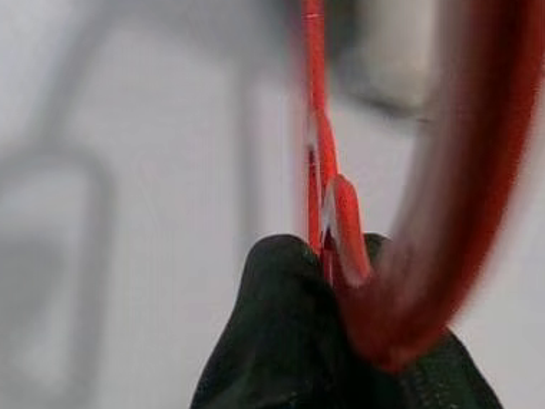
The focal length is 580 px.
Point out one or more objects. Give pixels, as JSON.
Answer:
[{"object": "red wire", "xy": [495, 79]}]

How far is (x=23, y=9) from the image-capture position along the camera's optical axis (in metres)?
0.183

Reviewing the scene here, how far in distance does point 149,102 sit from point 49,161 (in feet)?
0.124

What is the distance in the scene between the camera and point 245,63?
20.8 centimetres

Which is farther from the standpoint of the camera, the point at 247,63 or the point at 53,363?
the point at 247,63

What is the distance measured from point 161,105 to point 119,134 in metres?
0.018

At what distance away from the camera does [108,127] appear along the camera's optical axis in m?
0.177

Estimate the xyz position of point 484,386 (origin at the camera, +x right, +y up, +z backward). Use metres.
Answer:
(0.025, -0.021, -0.068)

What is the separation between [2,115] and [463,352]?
14.5 centimetres

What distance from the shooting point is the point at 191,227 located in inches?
6.80

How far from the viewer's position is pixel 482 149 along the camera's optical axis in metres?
0.057

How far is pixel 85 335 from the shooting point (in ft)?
0.489

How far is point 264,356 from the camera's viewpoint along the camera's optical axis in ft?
0.217

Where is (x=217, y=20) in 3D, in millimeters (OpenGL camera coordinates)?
(-20, 67, -212)

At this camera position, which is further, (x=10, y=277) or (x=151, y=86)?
(x=151, y=86)

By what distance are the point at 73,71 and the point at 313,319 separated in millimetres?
140

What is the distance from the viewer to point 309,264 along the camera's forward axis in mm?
80

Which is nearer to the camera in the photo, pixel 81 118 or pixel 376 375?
pixel 376 375
